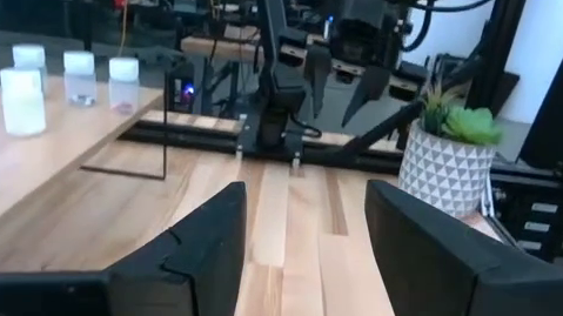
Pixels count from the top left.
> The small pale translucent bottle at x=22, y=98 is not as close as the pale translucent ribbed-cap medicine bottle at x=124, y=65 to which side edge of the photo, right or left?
right
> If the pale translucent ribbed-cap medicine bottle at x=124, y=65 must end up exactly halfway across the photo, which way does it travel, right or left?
right
